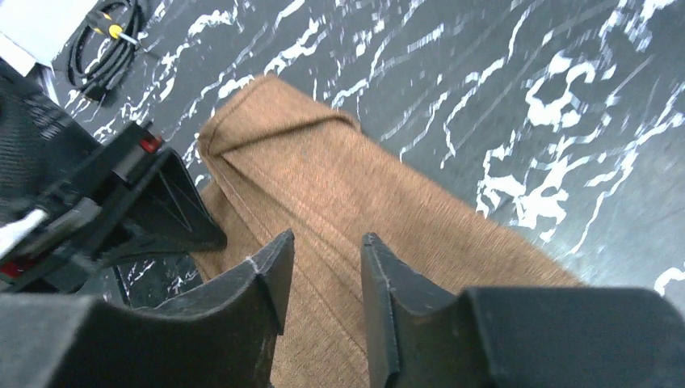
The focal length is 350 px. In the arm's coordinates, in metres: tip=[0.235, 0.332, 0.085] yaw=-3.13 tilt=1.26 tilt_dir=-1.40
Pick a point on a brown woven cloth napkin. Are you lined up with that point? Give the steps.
Brown woven cloth napkin: at (308, 178)
Spot straight below the gripper: (381, 262)
Gap right in the image ≈ -0.047 m
Gap up in the image ≈ 0.060 m
Image right, in the arm's axes = (cos(yaw), sin(yaw)) = (cos(-3.13), sin(-3.13)) = (-1.000, -0.012)
Image up, in the arm's axes = (-sin(yaw), cos(yaw)) = (0.012, -1.000)
Move = gap right × image right + gap up × image up = -0.047 × (-1.000, -0.012) + 0.060 × (0.012, -1.000) = (0.048, -0.059) m
Goal = tip + move = (0.235, 0.332) + (0.048, -0.059) = (0.283, 0.273) m
Distance to move = √(0.048² + (-0.059)²) = 0.076 m
Lined up (within 0.02 m)? 0.076 ≥ 0.02, so no
